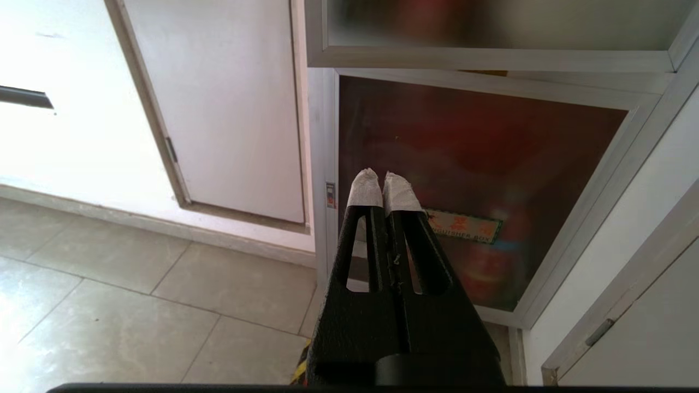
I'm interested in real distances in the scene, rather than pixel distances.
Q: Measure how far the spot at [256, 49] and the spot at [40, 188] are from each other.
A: 1.41 m
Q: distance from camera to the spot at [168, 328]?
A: 1.27 m
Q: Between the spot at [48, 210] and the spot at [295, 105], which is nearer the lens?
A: the spot at [295, 105]
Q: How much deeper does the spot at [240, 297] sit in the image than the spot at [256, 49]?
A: 0.39 m
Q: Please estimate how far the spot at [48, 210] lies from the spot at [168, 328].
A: 1.00 m
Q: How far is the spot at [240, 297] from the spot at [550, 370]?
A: 1.08 m
